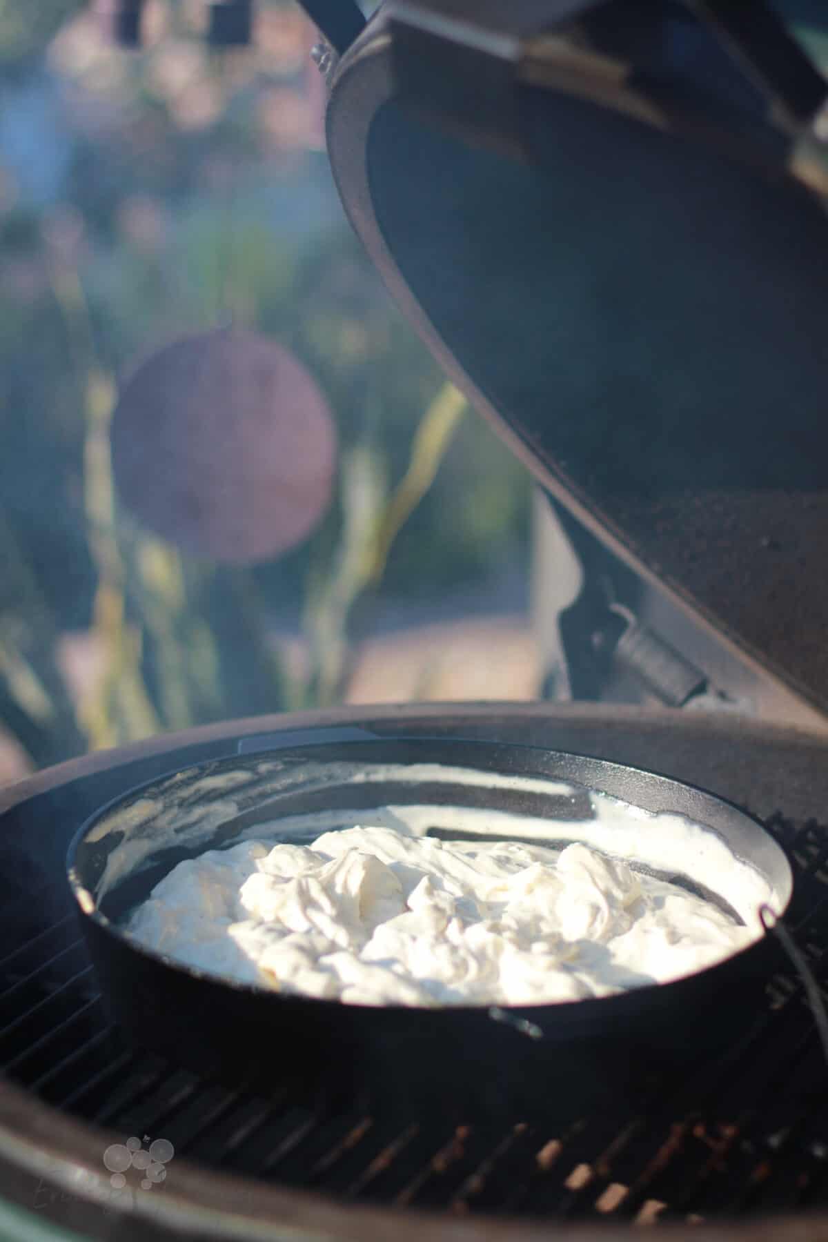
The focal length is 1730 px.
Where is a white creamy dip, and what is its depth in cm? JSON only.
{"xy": [430, 922], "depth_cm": 73.8}
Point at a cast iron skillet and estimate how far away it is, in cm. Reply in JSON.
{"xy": [401, 1036], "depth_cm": 64.0}
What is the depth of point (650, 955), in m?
0.726
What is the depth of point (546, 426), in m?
0.880
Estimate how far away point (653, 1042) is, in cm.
66.7
